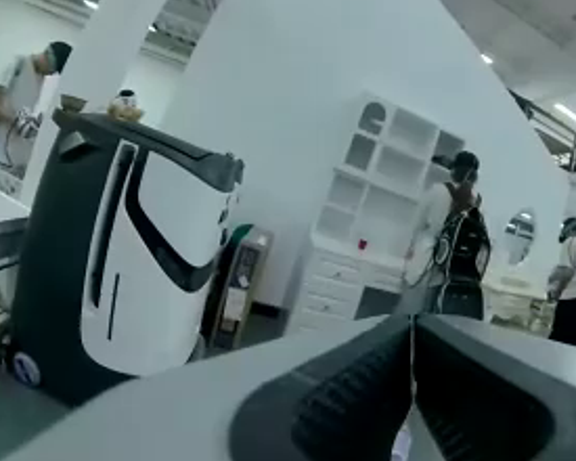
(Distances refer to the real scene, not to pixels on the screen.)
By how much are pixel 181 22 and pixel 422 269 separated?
154.26 inches

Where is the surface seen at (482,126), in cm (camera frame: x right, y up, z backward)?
(171.0, 90.5, -234.3)

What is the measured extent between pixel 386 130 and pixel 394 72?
598 millimetres

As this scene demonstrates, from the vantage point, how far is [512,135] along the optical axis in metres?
2.37

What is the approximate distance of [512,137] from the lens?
237.7cm

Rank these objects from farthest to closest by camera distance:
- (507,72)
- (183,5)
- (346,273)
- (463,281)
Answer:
(507,72) → (183,5) → (346,273) → (463,281)

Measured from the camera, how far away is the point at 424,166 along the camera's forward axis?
7.302 feet

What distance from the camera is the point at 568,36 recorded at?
3.87 metres

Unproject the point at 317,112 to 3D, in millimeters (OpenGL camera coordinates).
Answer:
(188, 886, -2301)

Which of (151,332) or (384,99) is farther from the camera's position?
(384,99)

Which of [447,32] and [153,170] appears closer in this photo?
[153,170]

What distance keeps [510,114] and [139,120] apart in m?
2.98

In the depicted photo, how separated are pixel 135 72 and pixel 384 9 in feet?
13.13

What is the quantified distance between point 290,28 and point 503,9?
17.818ft

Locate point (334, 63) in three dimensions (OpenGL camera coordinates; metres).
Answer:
(0.296, 1.290, -2.248)

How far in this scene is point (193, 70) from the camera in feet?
7.46

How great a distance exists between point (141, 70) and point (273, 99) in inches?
136.87

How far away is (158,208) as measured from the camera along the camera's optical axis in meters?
1.08

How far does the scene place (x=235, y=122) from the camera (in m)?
2.32

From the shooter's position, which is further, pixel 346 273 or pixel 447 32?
pixel 447 32

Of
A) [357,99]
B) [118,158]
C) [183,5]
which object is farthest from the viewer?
[183,5]

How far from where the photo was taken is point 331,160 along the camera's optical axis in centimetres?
234.9

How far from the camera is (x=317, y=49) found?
223.3cm
